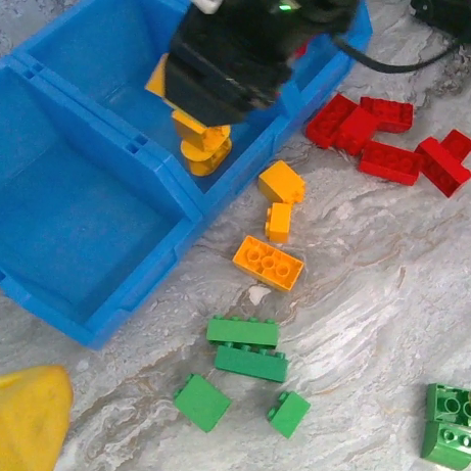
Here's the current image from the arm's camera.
**Question:** Which way should the wrist camera pan, left or right, to push the blue bin located at [64, 188] out of the image soonest?
**Answer:** right

**Question:** Tapping the blue bin located at [64, 188] on its left edge sends it which way, toward the centre or away from the centre of the image?
**Answer:** toward the centre

